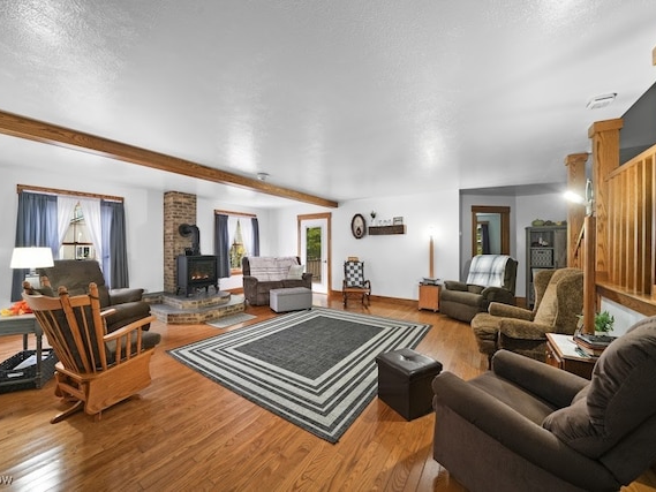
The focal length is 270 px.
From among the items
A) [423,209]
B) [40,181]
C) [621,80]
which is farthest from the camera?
[423,209]

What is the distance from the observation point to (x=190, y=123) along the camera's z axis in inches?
95.3

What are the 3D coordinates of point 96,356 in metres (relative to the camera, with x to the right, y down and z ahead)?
(-1.75, 0.83, 1.98)

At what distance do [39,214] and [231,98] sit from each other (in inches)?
172

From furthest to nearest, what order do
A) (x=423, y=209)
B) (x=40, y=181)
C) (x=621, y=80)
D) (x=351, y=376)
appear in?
(x=423, y=209)
(x=40, y=181)
(x=351, y=376)
(x=621, y=80)

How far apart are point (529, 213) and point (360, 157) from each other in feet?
15.4

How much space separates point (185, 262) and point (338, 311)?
3.23m

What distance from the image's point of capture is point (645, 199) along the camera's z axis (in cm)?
188

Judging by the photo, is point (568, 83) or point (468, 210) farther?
point (468, 210)

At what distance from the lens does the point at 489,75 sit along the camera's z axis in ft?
5.93

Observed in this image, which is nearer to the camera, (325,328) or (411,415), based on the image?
(411,415)

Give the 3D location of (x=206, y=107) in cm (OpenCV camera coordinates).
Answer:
(-98, -111, 215)

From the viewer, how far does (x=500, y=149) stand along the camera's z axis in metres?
3.30

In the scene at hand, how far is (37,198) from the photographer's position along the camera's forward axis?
406 centimetres

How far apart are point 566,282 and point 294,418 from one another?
8.57 feet

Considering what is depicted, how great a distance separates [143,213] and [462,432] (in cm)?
620

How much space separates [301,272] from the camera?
20.3 ft

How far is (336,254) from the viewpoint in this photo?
282 inches

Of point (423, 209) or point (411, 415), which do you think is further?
point (423, 209)

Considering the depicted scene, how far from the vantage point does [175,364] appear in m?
2.96

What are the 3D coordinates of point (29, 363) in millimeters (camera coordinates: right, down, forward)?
(-2920, 1146, 2536)

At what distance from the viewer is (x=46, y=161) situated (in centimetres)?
358

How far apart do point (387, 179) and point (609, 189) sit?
107 inches
